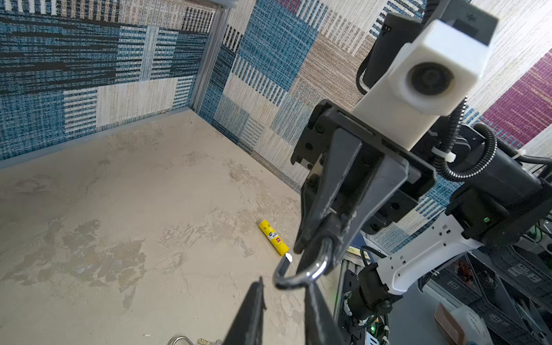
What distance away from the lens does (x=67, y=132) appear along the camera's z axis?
0.561m

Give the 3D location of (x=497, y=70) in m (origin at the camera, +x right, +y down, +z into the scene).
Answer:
(0.536, -0.232, 0.532)

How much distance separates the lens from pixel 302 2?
25.17 inches

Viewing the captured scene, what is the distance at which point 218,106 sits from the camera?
895mm

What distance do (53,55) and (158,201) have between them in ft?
1.065

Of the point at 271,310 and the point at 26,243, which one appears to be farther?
the point at 271,310

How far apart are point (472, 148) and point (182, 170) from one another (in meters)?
0.619

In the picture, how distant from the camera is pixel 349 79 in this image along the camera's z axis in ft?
2.201

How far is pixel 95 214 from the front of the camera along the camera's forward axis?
18.52 inches

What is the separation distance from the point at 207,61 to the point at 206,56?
17mm

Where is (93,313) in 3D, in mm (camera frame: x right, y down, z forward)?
(-277, 200, 375)

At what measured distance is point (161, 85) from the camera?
28.58 inches

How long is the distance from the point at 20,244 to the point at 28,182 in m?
0.126

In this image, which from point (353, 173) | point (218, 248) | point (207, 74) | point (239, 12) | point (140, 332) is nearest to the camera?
point (353, 173)

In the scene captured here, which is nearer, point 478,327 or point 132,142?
point 132,142

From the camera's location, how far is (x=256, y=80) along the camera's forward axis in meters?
0.789

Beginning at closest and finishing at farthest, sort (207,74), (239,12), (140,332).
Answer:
(140,332), (239,12), (207,74)

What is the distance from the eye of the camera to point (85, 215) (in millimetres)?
460

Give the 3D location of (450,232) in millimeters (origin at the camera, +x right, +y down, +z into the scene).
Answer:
(309, 99, 404)

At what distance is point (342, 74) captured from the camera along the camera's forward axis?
0.673m

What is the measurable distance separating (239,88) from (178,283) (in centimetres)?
60.7

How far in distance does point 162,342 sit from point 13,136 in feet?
1.532
